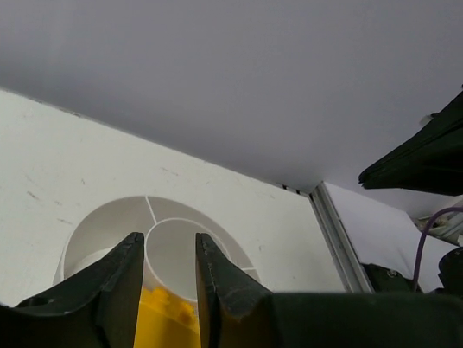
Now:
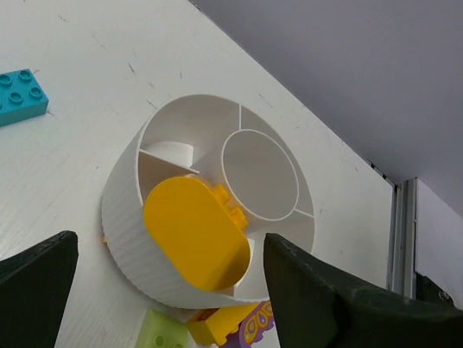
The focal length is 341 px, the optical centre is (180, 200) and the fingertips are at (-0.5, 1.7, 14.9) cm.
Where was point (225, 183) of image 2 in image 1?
[159, 284]
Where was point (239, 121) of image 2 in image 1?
[152, 214]
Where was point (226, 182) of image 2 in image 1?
[160, 282]
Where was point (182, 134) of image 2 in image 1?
[104, 239]
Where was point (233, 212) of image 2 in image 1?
[179, 312]
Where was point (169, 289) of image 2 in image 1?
out of view
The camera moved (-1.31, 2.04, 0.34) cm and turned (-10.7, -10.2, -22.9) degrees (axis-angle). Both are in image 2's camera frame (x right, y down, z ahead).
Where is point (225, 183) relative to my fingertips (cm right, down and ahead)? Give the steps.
In image 1: (159, 284)
Lens distortion: small
Corrected for the turn = (159, 284) rotated by (10.7, 10.2, 22.9) degrees = (200, 218)
Parallax in y = 218 - 183 = 35 px
Pixels from centre = 218 - 200 = 18 px
Depth = (focal length · move down - pixels from centre · move ahead) / parallax = (341 · 2.04 - 18 · 0.34) / 35 = (695.64 - 6.12) / 35 = 689.52 / 35 = 19.7 cm
Right of the camera = (x - centre x) · depth / focal length = (225 - 180) · 19.7 / 341 = 2.6 cm
Down from the camera = (y - centre y) · depth / focal length = (183 - 200) · 19.7 / 341 = -1.0 cm
Offset = (right, down, depth) - fingertips = (2.6, -1.0, 19.7) - (-0.5, 1.7, 14.9) = (3.1, -2.7, 4.8) cm
Between the fingers? no
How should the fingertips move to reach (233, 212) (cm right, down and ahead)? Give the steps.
In image 1: (179, 312)
Lens distortion: small
Corrected for the turn = (179, 312) rotated by (10.7, 10.2, 22.9) degrees = (208, 250)
Parallax in y = 250 - 212 = 38 px
Pixels from centre = 250 - 200 = 50 px
Depth = (focal length · move down - pixels from centre · move ahead) / parallax = (341 · 2.04 - 50 · 0.34) / 38 = (695.64 - 17) / 38 = 678.64 / 38 = 17.9 cm
Right of the camera = (x - centre x) · depth / focal length = (233 - 180) · 17.9 / 341 = 2.8 cm
Down from the camera = (y - centre y) · depth / focal length = (212 - 200) · 17.9 / 341 = 0.6 cm
Offset = (right, down, depth) - fingertips = (2.8, 0.6, 17.9) - (-0.5, 1.7, 14.9) = (3.3, -1.1, 3.0) cm
Between the fingers? no
